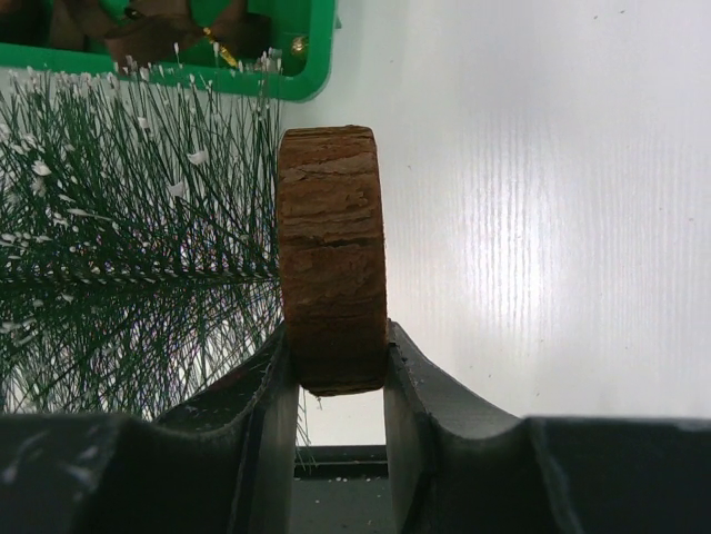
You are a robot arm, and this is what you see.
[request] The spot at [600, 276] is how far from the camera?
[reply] 28.7 cm
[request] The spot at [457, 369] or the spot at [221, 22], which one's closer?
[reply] The spot at [221, 22]
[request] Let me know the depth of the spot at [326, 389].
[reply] 12.6 cm
